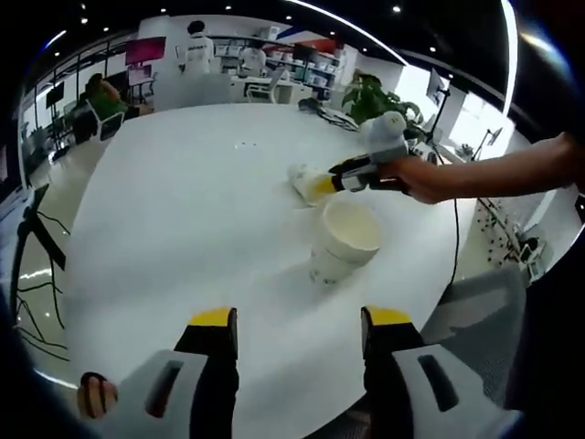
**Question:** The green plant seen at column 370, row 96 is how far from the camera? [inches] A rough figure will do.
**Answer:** Close to 25in.

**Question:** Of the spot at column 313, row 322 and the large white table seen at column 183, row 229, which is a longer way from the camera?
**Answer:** The large white table seen at column 183, row 229, it's more distant.

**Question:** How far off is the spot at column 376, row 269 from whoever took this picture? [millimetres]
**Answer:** It's roughly 301mm from the lens.

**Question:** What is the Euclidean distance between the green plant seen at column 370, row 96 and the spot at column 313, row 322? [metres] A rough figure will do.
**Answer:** I get 0.80m.

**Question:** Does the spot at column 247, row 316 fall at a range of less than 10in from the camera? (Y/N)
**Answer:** Y

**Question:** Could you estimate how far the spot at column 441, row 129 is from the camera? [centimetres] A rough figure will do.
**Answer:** About 376cm from the camera.

